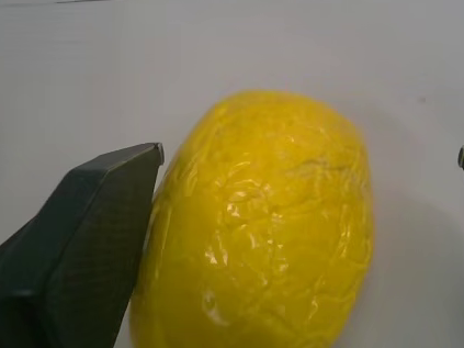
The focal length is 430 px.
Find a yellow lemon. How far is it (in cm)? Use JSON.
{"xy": [255, 264], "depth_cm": 7.2}
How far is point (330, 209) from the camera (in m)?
0.082
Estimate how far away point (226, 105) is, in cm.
9.7
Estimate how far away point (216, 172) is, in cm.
8.2
